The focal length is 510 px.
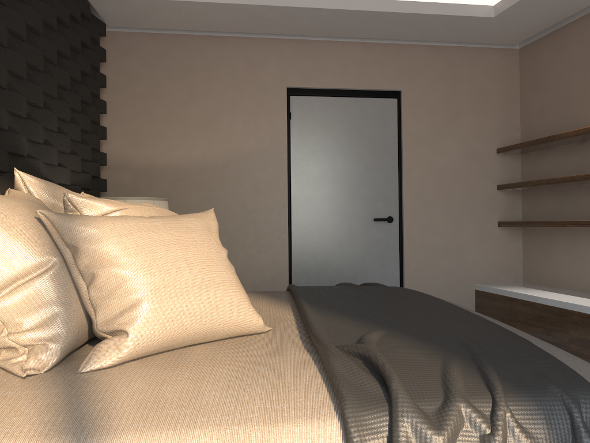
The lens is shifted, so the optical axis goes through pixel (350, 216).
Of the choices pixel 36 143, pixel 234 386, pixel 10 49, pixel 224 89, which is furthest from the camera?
pixel 224 89

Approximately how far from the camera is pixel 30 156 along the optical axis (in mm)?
2717

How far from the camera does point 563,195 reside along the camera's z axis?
4.08 meters

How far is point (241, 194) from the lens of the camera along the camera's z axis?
420 cm

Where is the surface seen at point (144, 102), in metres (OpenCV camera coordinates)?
(-1.67, -0.92, 4.10)

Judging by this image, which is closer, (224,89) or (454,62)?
(224,89)

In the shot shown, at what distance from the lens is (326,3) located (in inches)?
145

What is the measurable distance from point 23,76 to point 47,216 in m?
1.70

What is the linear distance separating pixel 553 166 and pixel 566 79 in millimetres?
701

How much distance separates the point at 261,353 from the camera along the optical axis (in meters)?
1.27

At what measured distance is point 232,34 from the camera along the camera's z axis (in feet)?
13.8

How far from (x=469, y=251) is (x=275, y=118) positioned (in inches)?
80.6

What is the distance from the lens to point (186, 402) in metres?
1.01

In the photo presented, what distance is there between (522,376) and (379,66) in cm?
367

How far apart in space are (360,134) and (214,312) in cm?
327

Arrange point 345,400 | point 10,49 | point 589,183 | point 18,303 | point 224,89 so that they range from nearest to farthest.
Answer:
1. point 345,400
2. point 18,303
3. point 10,49
4. point 589,183
5. point 224,89

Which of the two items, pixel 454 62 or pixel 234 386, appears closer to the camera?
pixel 234 386

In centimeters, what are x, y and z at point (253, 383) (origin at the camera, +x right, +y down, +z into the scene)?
(-21, 36, 109)

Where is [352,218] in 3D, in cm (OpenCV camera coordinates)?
(2, 2, 440)

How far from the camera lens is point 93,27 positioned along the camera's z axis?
3639 millimetres

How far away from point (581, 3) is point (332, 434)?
3731mm

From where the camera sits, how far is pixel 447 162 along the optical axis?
176 inches

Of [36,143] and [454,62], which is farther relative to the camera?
[454,62]
